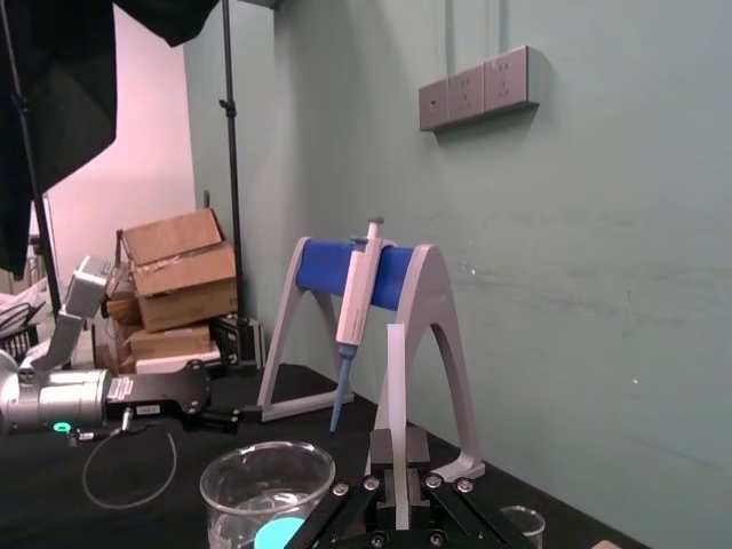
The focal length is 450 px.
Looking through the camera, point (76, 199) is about 2.306 m away.
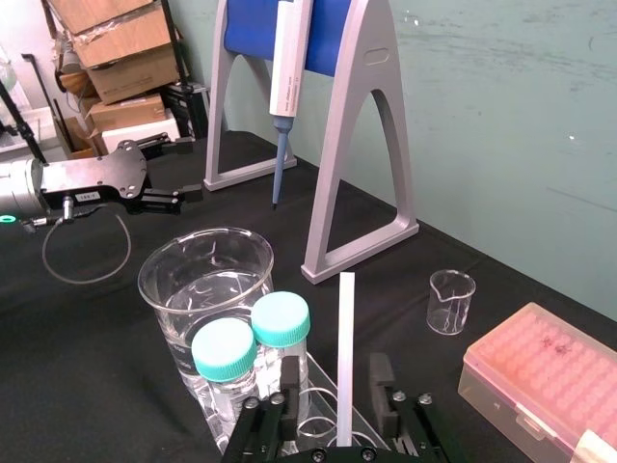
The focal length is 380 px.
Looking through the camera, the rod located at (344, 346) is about 0.174 m away.
